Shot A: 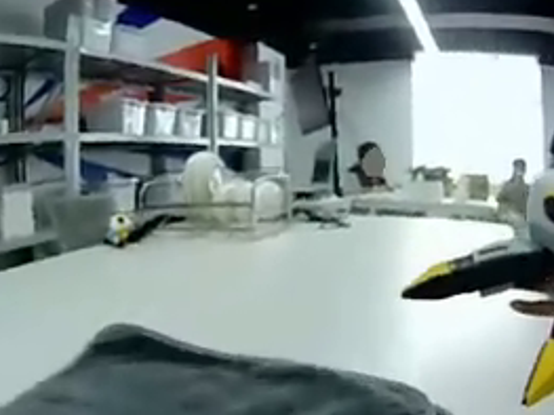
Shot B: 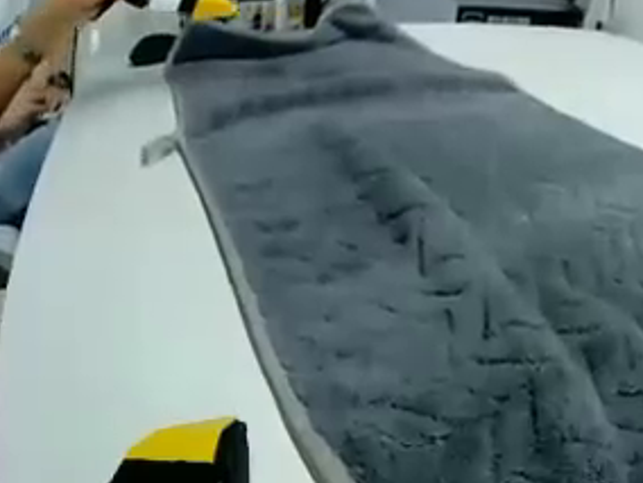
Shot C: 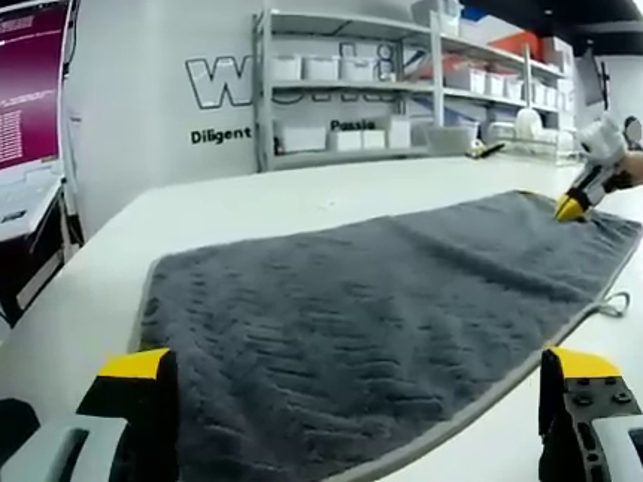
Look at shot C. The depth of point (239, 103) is two hundred forty-eight centimetres.
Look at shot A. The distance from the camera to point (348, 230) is one hundred forty-one centimetres.
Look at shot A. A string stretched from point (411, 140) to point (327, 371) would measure five hundred eighty-one centimetres.
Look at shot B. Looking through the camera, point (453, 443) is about thirteen centimetres away.
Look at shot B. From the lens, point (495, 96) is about forty-two centimetres away.
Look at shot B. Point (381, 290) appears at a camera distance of nineteen centimetres.
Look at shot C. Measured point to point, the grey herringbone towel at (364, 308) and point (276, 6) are three hundred three centimetres apart.
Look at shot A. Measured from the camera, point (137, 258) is one hundred four centimetres away.
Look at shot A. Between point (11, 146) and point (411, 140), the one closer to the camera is point (11, 146).
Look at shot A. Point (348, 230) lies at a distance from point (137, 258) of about sixty-eight centimetres.
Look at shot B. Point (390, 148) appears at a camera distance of thirty-one centimetres.
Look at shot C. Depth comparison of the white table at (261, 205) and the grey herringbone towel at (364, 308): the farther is the white table.
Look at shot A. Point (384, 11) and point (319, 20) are eighty-one centimetres apart.
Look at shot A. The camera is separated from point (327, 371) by thirty-three centimetres.
